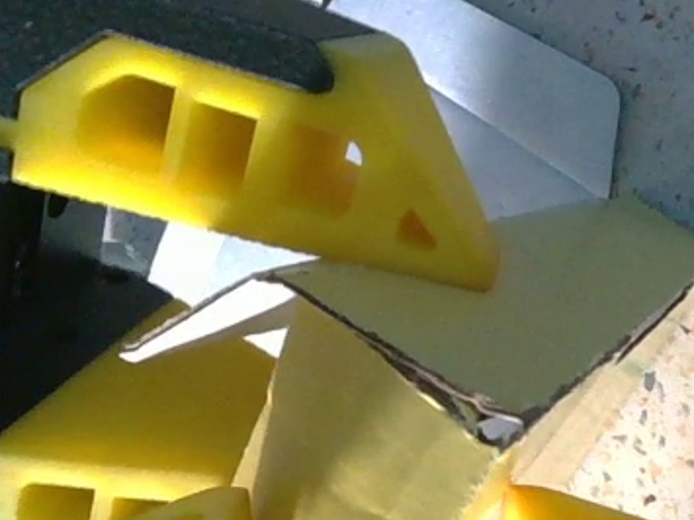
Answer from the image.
the depth at point x=479, y=114?
A. 44 centimetres
B. 84 centimetres
C. 23 centimetres
-> C
What depth would a depth sensor at the camera report for the yellow wall at x=362, y=487?
A. 8 centimetres
B. 16 centimetres
C. 2 centimetres
D. 4 centimetres
-> A
Of the two, point x=665, y=483 and point x=108, y=425, which one is farther back?
A. point x=665, y=483
B. point x=108, y=425
-> A
Tell which is farther away: point x=362, y=114 or point x=206, y=278.
A. point x=362, y=114
B. point x=206, y=278
-> B
Say the depth of point x=491, y=259.
A. 10 centimetres
B. 5 centimetres
-> A
Under 16 centimetres from the camera, point x=36, y=122?
A. Yes
B. No
-> A
Distance from the yellow wall at x=362, y=487 to point x=206, y=278?
A. 26 centimetres
B. 15 centimetres
-> A
